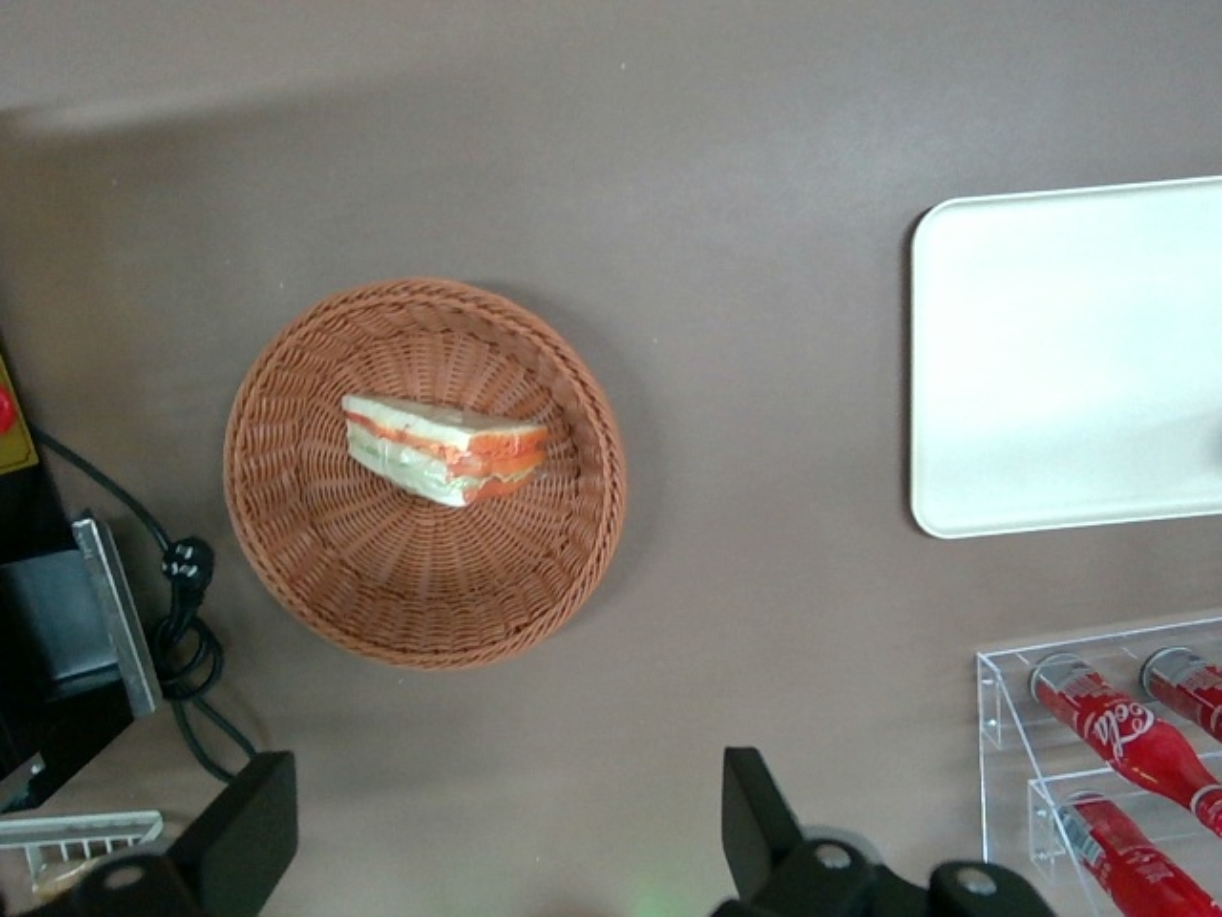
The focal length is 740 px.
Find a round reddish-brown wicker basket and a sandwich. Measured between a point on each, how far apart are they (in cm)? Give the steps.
Round reddish-brown wicker basket: pixel (306, 554), depth: about 56.9 cm
Sandwich: pixel (443, 447), depth: about 47.9 cm
Gap in the image plane: about 15.0 cm
Depth gap = 56.9 - 47.9 = 9.0 cm
Distance = sqrt(gap in the image plane^2 + depth gap^2) = sqrt(15.0^2 + 9.0^2) = 17.5 cm
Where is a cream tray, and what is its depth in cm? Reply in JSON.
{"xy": [1070, 362], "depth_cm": 57.9}
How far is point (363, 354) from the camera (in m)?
0.555
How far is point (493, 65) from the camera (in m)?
0.536
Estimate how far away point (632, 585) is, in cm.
61.5
